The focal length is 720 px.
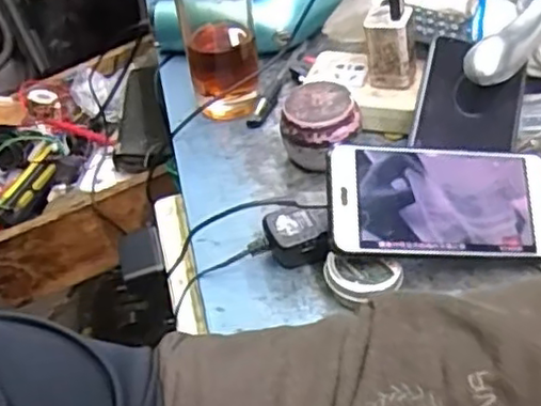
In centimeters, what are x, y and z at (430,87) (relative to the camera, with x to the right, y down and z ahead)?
(12.4, -9.0, 55.5)

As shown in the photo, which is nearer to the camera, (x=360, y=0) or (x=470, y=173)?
(x=470, y=173)

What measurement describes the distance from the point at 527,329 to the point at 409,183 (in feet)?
0.739

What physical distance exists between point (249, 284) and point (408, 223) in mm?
116

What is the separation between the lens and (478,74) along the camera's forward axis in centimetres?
53.3

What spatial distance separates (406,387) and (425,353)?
16 mm

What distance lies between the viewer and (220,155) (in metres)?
0.602

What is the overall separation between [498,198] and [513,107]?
0.359 feet

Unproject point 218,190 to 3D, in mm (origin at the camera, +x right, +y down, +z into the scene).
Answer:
(-42, -10, 576)

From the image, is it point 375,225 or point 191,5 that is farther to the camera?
point 191,5

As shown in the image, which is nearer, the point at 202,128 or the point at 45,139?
the point at 202,128

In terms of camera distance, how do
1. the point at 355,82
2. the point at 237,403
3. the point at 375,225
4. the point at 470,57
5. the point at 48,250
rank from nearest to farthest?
the point at 237,403 < the point at 375,225 < the point at 470,57 < the point at 355,82 < the point at 48,250

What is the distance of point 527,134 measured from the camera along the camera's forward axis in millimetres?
559

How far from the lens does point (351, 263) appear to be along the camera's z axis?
1.528 feet

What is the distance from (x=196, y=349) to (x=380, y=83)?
0.318m

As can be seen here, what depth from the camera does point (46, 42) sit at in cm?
198.5

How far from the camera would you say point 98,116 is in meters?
0.868

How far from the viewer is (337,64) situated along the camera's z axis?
62.7cm

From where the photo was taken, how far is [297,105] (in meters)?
0.556

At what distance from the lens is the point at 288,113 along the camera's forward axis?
1.821 ft

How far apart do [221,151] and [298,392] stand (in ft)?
1.077

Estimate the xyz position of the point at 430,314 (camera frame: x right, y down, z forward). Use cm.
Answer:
(6.7, 4.6, 29.8)

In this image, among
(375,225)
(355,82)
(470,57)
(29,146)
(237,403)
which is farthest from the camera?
(29,146)
